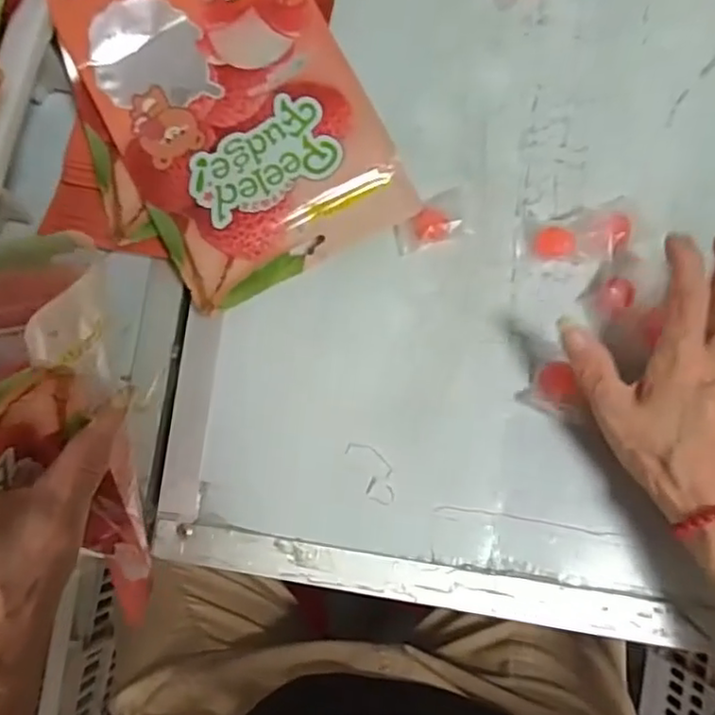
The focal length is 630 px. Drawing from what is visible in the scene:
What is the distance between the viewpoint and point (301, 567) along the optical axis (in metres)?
0.382

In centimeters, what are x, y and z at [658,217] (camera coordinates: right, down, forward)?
(18.4, -8.5, 41.9)

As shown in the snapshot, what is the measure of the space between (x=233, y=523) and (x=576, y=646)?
0.941ft

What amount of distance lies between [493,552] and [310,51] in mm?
336

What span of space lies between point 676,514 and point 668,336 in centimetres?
9.3

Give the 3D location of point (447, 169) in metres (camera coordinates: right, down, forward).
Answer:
(0.056, -0.120, 0.425)

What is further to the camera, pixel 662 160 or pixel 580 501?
pixel 662 160

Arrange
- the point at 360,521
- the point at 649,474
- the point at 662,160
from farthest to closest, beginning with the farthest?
the point at 662,160 → the point at 360,521 → the point at 649,474

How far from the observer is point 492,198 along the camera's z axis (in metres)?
0.425

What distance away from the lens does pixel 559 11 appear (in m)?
0.450

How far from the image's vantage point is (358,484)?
392mm

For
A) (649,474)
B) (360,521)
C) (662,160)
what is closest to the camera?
(649,474)

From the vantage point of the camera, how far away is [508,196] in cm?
42.5

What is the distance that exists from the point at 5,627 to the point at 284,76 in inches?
13.98

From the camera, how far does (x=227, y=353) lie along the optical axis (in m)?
0.407

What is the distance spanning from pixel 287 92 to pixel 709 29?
0.900 ft

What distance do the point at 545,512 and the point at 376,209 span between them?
21.5 cm

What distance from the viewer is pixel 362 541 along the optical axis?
1.264ft

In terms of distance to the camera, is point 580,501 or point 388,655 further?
point 388,655

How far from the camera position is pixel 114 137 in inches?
16.02

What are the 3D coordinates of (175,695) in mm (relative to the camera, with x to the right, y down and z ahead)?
(-141, 263, 464)

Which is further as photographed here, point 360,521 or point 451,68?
point 451,68

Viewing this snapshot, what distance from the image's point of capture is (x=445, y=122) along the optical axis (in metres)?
0.431
